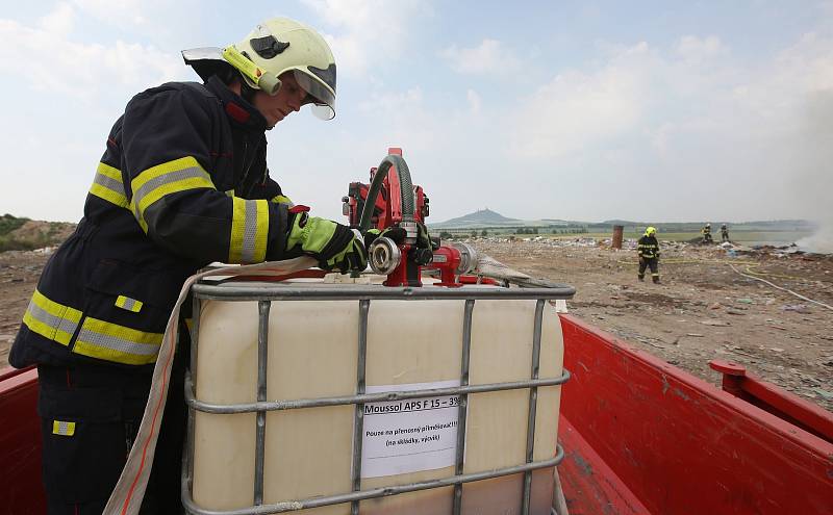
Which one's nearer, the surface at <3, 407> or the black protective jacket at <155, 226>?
the black protective jacket at <155, 226>
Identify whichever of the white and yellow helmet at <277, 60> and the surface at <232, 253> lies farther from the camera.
the white and yellow helmet at <277, 60>
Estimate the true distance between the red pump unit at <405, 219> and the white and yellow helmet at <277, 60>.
50.8 centimeters
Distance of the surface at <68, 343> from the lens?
113.2 centimeters
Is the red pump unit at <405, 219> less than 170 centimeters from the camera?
yes
